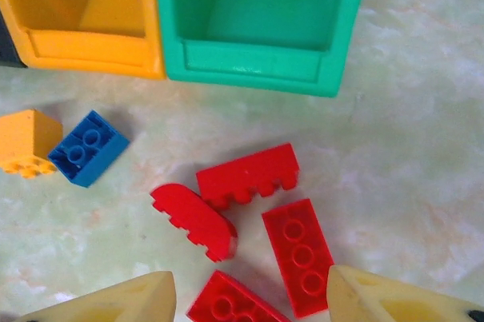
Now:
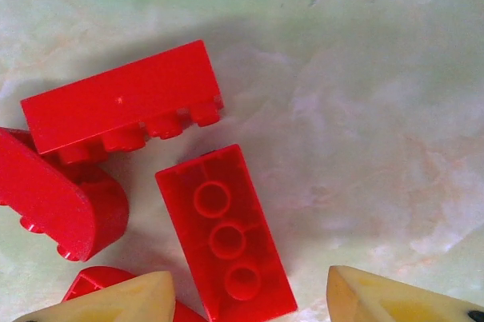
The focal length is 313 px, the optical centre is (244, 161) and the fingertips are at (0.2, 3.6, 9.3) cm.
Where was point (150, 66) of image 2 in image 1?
[262, 155]
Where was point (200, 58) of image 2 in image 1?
[288, 151]
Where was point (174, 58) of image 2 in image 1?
[275, 151]
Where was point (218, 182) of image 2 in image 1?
[297, 220]
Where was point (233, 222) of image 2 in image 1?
[306, 245]
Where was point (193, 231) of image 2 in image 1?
[282, 249]
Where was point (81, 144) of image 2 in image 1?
[223, 195]
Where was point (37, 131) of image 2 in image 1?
[202, 187]
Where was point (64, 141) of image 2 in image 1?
[215, 193]
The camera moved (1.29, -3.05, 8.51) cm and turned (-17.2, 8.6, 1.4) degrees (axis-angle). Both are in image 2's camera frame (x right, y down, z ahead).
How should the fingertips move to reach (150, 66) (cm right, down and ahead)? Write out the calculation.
Match in image 1: (262, 155)
Lens distortion: small
Corrected for the turn = (262, 155) rotated by (17.2, -8.6, -1.4) degrees = (213, 57)
Disparity in x = 213 - 150 = 63 px
Pixels from centre = 213 - 244 = -31 px
Depth = (focal length * move right - pixels from centre * move ahead) / disparity = (313 * 1.29 - (-31) * 8.51) / 63 = (403.77 - (-263.81)) / 63 = 667.58 / 63 = 10.6 cm
Right of the camera = (x - centre x) * depth / focal length = (150 - 244) * 10.6 / 313 = -3.2 cm
Down from the camera = (y - centre y) * depth / focal length = (66 - 161) * 10.6 / 313 = -3.2 cm
Offset = (right, down, depth) - fingertips = (-3.2, -3.2, 10.6) - (0.2, 3.6, 9.3) = (-3.4, -6.8, 1.3) cm
If I closed now, would that point be between the fingertips? no
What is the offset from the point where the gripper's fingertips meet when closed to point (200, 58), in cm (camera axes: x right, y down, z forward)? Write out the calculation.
Match in image 1: (288, 151)
Lens distortion: small
Corrected for the turn = (288, 151) rotated by (17.2, -8.6, -1.4) degrees = (240, 53)
Disparity in x = 240 - 200 = 40 px
Pixels from centre = 240 - 244 = -4 px
Depth = (focal length * move right - pixels from centre * move ahead) / disparity = (313 * 1.29 - (-4) * 8.51) / 40 = (403.77 - (-34.04)) / 40 = 437.81 / 40 = 10.9 cm
Right of the camera = (x - centre x) * depth / focal length = (200 - 244) * 10.9 / 313 = -1.5 cm
Down from the camera = (y - centre y) * depth / focal length = (58 - 161) * 10.9 / 313 = -3.6 cm
Offset = (right, down, depth) - fingertips = (-1.5, -3.6, 10.9) - (0.2, 3.6, 9.3) = (-1.7, -7.2, 1.6) cm
If I closed now, would that point be between the fingertips? no
